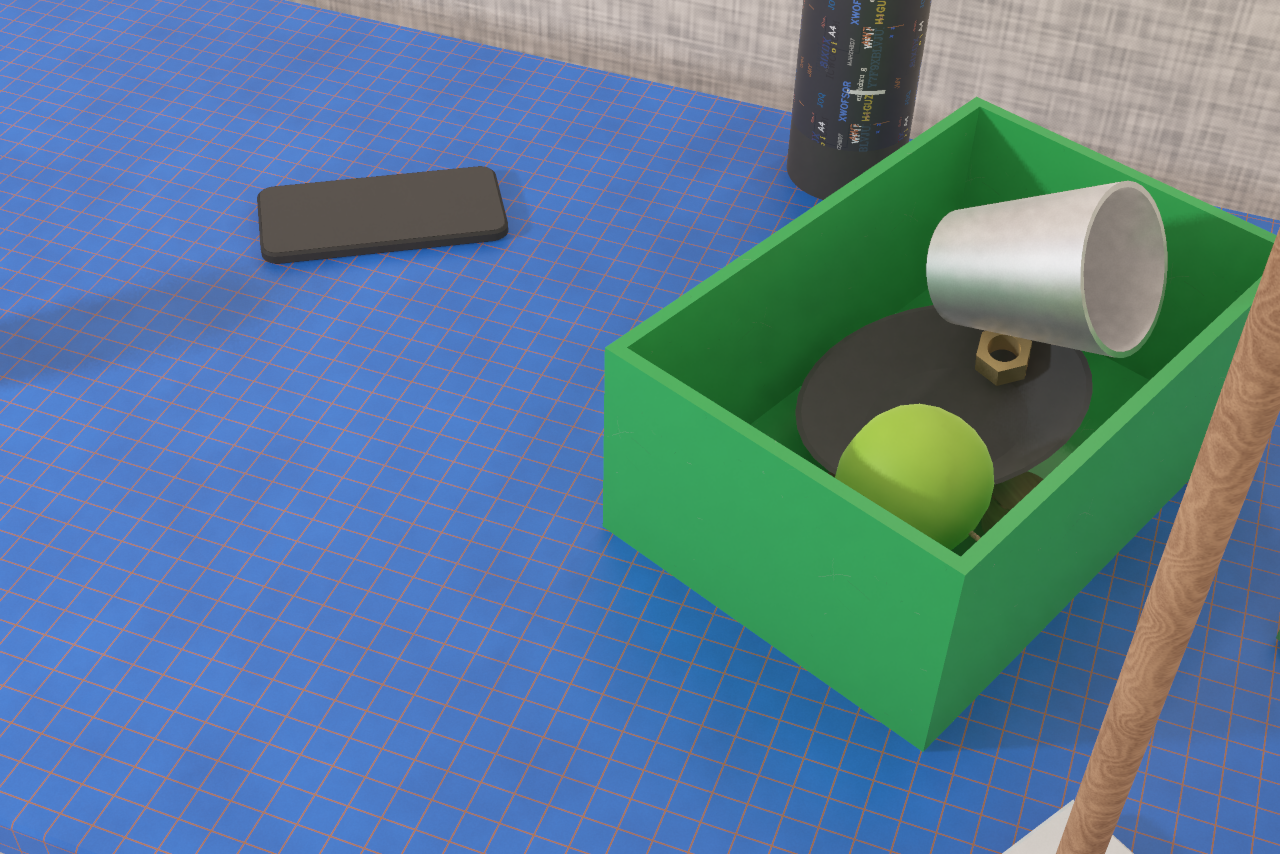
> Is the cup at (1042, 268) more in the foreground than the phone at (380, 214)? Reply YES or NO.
YES
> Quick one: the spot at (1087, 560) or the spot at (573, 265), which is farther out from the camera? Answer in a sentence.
Checking the spot at (573, 265) against the spot at (1087, 560), the farther from the camera turns out to be the spot at (573, 265).
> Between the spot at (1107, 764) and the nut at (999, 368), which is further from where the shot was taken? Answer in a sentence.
Depth comparison of the nut at (999, 368) and the spot at (1107, 764): the farther is the nut at (999, 368).
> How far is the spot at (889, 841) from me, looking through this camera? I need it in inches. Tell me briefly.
The camera is separated from the spot at (889, 841) by 28.1in.
